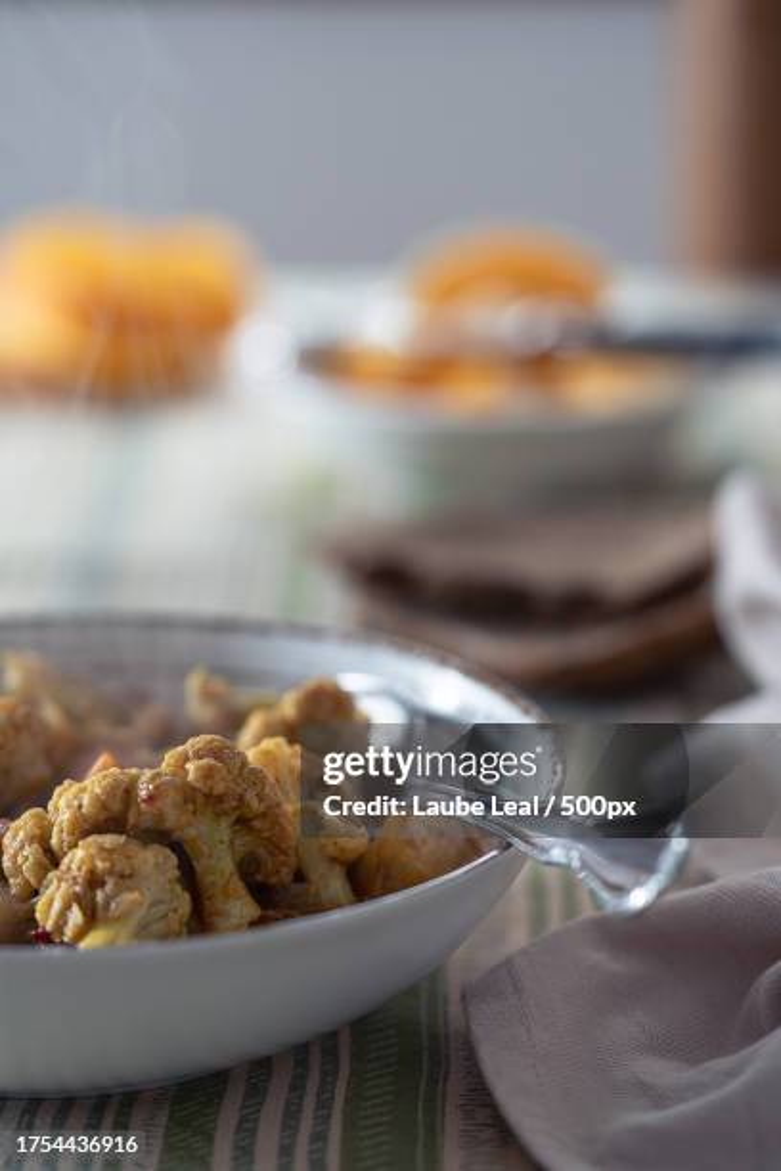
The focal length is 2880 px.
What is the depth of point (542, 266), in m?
1.468
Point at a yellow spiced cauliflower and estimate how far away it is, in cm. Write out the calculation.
Pixel: (113, 894)
Edge pixels: (37, 902), (184, 890)
Apparent size = √((184 - 37)² + (902 - 890)²) = 147 px
Physical size ≈ 4.0 cm
Distance = focal length × physical size / apparent size = 2880 × 4.0 / 147 = 78.4 cm
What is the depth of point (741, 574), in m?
1.052
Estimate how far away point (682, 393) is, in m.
1.314
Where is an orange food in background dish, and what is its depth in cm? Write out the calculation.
Pixel: (487, 370)
Edge pixels: (311, 362), (670, 366)
Apparent size = √((670 - 311)² + (366 - 362)²) = 359 px
Physical size ≈ 17.4 cm
Distance = focal length × physical size / apparent size = 2880 × 17.4 / 359 = 139.6 cm
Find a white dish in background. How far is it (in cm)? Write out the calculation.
Pixel: (435, 435)
Edge pixels: (236, 377), (665, 465)
Apparent size = √((665 - 236)² + (465 - 377)²) = 438 px
Physical size ≈ 19.5 cm
Distance = focal length × physical size / apparent size = 2880 × 19.5 / 438 = 128.2 cm
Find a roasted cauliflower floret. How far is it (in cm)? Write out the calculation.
Pixel: (221, 825)
Edge pixels: (180, 747), (259, 913)
Apparent size = √((259 - 180)² + (913 - 747)²) = 184 px
Physical size ≈ 5.1 cm
Distance = focal length × physical size / apparent size = 2880 × 5.1 / 184 = 79.8 cm
